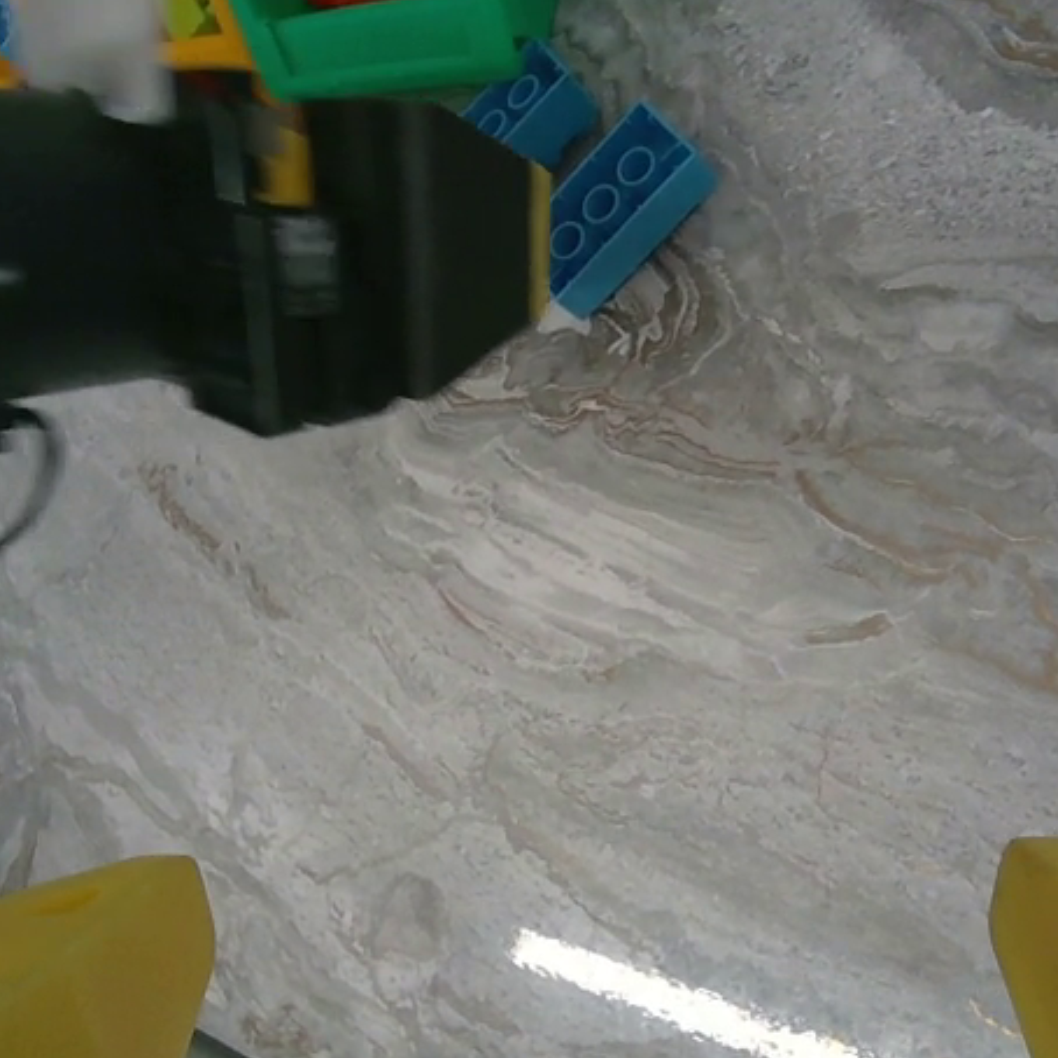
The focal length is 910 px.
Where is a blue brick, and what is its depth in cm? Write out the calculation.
Position in the image: (537, 113)
Edges: (508, 82), (570, 142)
Size in pixels = sqrt((570 - 508)^2 + (142 - 82)^2) = 86 px
Actual size ≈ 3.0 cm
Distance from the camera = focal length * actual size / size in pixels = 910 * 3.0 / 86 = 31.7 cm
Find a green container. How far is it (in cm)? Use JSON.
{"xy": [429, 43], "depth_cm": 32.0}
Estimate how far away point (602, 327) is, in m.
0.31
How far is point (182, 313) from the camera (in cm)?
17.8
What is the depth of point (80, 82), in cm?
18.0
